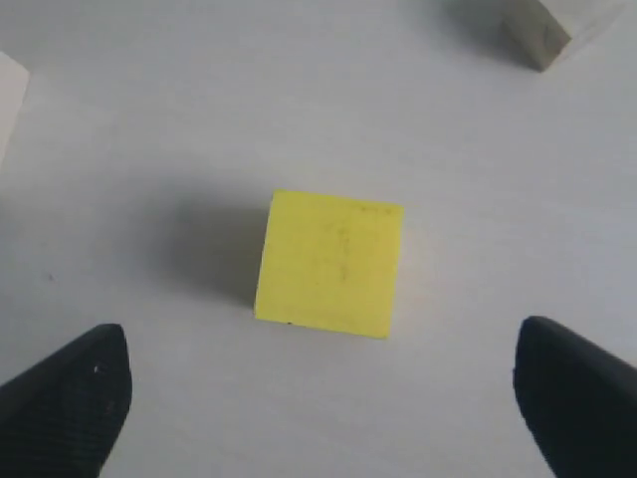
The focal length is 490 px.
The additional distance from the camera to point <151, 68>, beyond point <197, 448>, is 47 millimeters.
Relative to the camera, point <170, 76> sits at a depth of 313 millimeters.
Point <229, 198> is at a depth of 294 millimeters.
